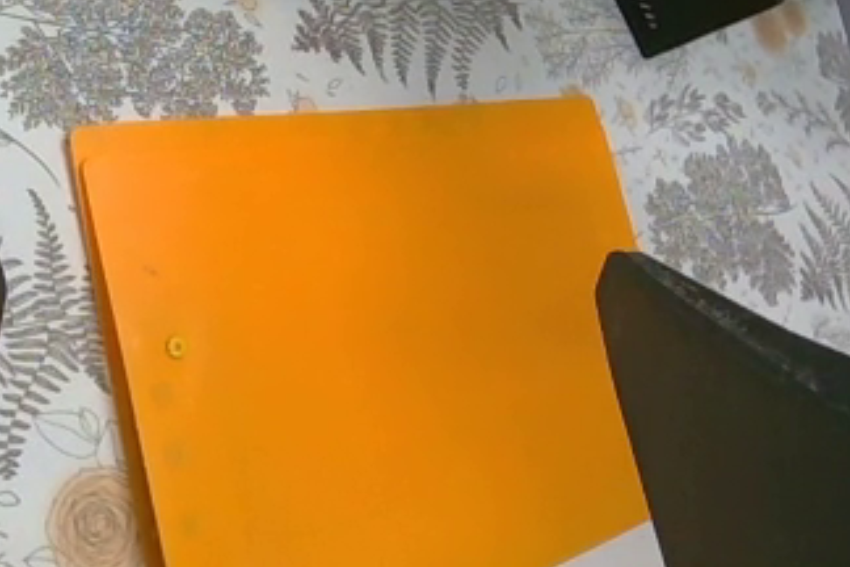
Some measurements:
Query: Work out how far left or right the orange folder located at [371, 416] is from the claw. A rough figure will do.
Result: right: 3cm
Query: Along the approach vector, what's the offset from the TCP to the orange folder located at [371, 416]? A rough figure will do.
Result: 10cm
